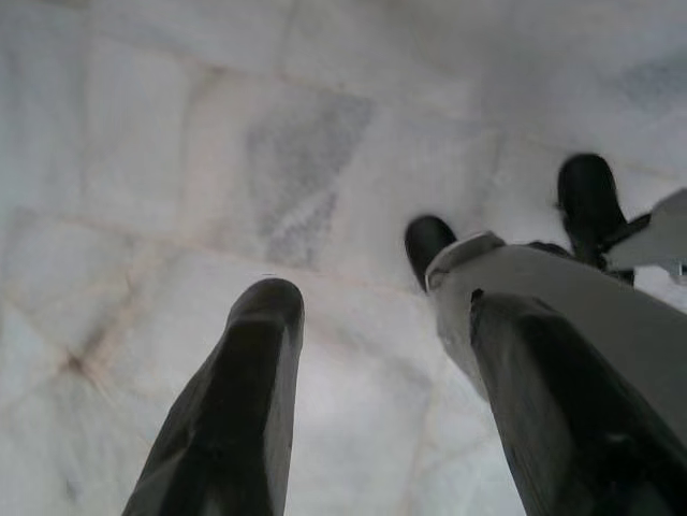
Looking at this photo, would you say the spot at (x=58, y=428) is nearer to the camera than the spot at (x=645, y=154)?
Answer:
No
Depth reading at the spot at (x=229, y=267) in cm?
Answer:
65.2cm
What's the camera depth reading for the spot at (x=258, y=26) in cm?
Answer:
59.7cm
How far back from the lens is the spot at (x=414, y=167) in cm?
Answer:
61.3cm
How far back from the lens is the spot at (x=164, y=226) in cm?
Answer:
65.0cm
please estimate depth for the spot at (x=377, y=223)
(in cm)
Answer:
62.8cm
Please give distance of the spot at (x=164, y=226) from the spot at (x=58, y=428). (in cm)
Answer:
38.4cm
